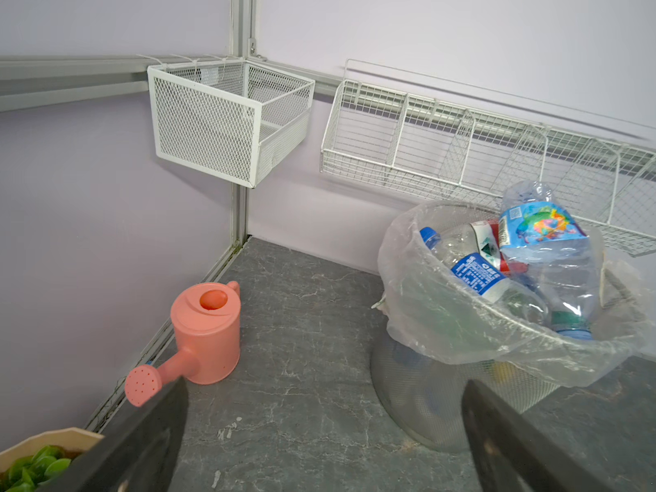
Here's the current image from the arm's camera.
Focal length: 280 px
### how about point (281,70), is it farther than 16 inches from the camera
Yes.

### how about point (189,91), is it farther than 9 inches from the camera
Yes.

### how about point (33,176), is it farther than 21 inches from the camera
No.

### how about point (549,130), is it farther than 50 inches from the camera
No.

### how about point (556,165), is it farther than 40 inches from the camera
No.

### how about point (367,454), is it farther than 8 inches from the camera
Yes.

